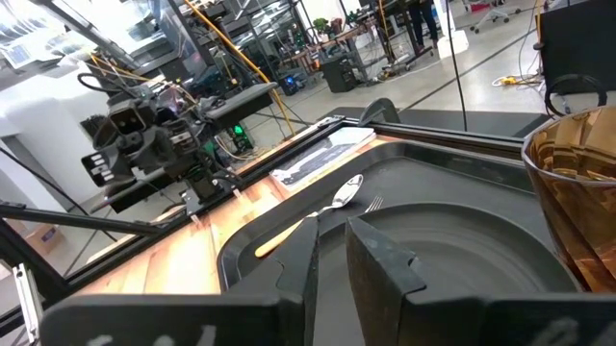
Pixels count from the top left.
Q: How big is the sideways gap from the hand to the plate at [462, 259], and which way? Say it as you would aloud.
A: right one hundred forty-two millimetres
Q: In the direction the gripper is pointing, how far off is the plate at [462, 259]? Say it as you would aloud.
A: one hundred fifty-seven millimetres
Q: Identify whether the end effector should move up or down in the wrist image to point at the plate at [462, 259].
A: down
